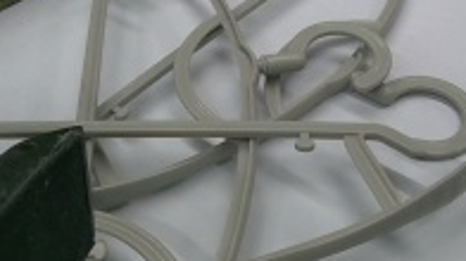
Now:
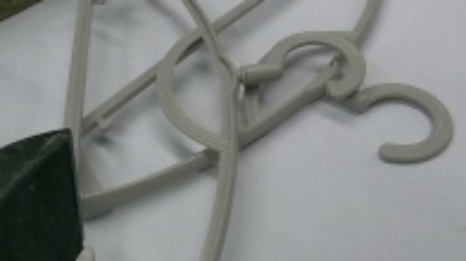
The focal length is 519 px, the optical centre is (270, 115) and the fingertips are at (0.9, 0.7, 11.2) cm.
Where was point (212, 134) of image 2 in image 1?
[231, 125]
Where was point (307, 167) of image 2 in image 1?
[330, 162]
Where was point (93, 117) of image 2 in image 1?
[109, 105]
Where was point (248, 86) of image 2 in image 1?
[269, 76]
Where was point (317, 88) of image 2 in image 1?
[340, 80]
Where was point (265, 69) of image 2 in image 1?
[286, 60]
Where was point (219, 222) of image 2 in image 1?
[237, 219]
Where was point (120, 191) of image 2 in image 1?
[135, 183]
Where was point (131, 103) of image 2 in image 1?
[148, 91]
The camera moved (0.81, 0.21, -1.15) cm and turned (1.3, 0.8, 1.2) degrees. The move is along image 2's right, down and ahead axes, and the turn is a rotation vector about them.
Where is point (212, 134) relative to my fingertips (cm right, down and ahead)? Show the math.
Match in image 1: (231, 125)
Lens distortion: small
With the camera's turn undone = (231, 125) rotated by (-1.3, -0.8, -1.2) degrees = (224, 138)
Parallax in x = 224 - 212 = 12 px
Pixels from centre = 224 - 270 = -46 px
Depth = (focal length * move right - pixels from centre * move ahead) / parallax = (519 * 0.81 - (-46) * (-1.15)) / 12 = (420.39 - 52.9) / 12 = 367.49 / 12 = 30.6 cm
Right of the camera = (x - centre x) * depth / focal length = (212 - 270) * 30.6 / 519 = -3.4 cm
Down from the camera = (y - centre y) * depth / focal length = (134 - 115) * 30.6 / 519 = 1.1 cm
From the fingertips = (right, down, depth) - fingertips = (-3.4, 1.1, 30.6) - (0.9, 0.7, 11.2) = (-4.3, 0.4, 19.4) cm
Would closing now pinch that exact spot? no
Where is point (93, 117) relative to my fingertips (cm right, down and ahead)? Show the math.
Match in image 1: (109, 105)
Lens distortion: small
With the camera's turn undone = (109, 105) rotated by (-1.3, -0.8, -1.2) degrees = (101, 120)
Parallax in x = 101 - 93 = 8 px, too small to triangulate
Estimated depth ≈ 32.4 cm
Right of the camera = (x - centre x) * depth / focal length = (93 - 270) * 32.4 / 519 = -11.0 cm
Down from the camera = (y - centre y) * depth / focal length = (117 - 115) * 32.4 / 519 = 0.1 cm
From the fingertips = (right, down, depth) - fingertips = (-11.0, 0.1, 32.4) - (0.9, 0.7, 11.2) = (-11.9, -0.6, 21.2) cm
Would closing now pinch that exact spot? no
